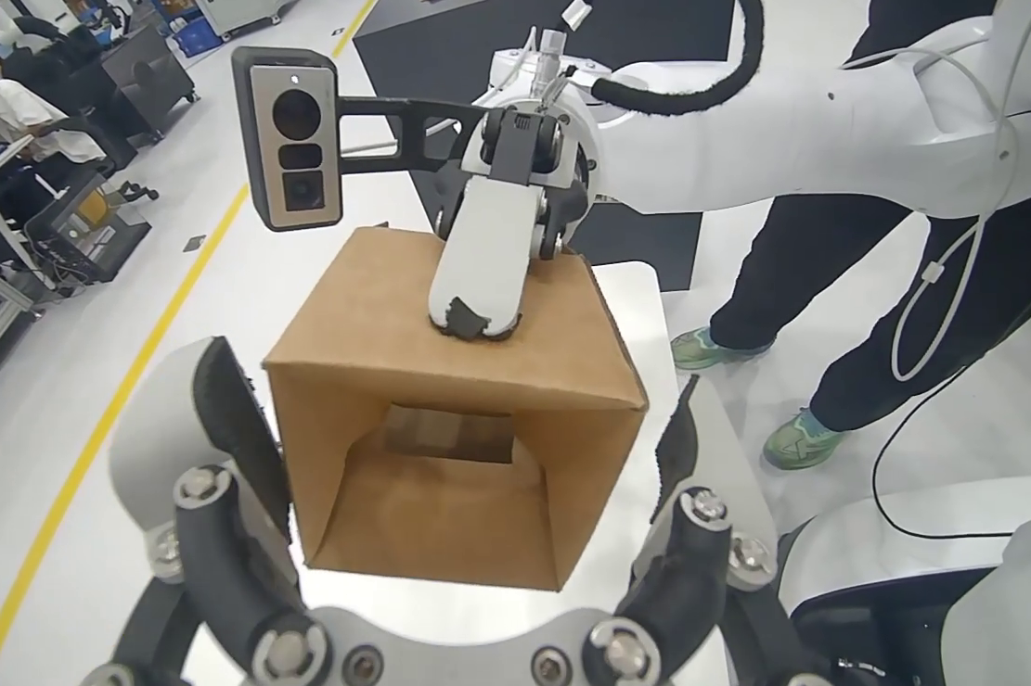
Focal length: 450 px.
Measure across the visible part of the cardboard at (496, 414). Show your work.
Real span ≈ 7.7 cm
Opposite edges: (271, 388), (637, 431)
Span in pixels = √((637 - 271)² + (431 - 388)²) = 369 px
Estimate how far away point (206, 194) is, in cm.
268.4
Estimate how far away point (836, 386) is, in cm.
90.1
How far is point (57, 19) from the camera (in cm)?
292.6
